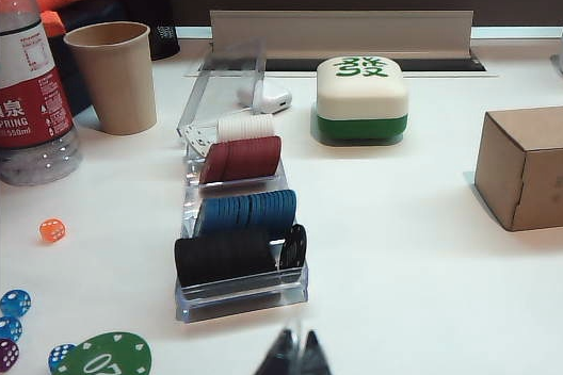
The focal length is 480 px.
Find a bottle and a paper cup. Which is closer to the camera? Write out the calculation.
Bottle: pixel (27, 91), depth ≈ 36.6 cm
Paper cup: pixel (114, 77), depth ≈ 44.4 cm
Compare the depths: 36.6 < 44.4
Closer to the camera: bottle
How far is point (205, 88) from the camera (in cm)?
57.0
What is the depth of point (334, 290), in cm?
30.4
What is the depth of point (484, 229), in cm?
35.4
